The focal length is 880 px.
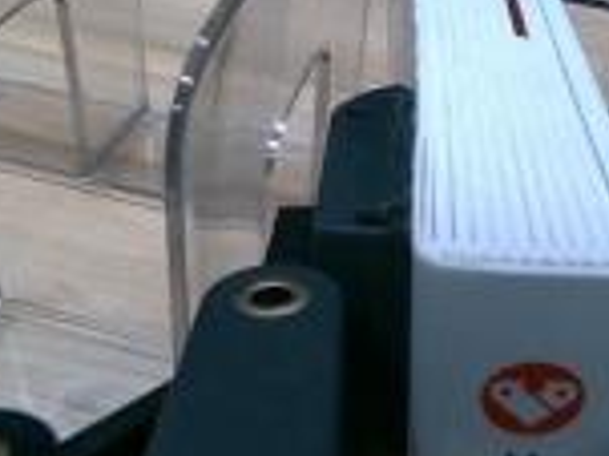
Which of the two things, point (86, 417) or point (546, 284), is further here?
point (86, 417)

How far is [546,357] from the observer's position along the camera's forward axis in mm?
69

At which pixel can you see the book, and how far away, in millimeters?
[518,119], 80 millimeters

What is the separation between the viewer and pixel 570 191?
2.82 inches

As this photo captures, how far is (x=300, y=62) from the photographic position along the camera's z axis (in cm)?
20.8

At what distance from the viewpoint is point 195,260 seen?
160mm

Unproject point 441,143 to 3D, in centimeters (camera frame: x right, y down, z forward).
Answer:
(1.2, -0.8, 7.7)

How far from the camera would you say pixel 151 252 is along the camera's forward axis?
0.282m

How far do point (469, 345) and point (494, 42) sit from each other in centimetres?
3.8

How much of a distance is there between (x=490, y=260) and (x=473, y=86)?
2.6cm

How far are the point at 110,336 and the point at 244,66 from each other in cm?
11.9

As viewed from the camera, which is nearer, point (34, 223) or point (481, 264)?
point (481, 264)

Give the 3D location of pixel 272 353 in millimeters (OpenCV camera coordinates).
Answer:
(-2, 9, 67)

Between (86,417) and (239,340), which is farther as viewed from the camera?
(86,417)

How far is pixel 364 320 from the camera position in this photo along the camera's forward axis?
3.14 inches

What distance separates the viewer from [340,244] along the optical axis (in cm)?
7.8

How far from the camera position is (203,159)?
153 mm

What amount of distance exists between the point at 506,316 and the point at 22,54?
325 mm
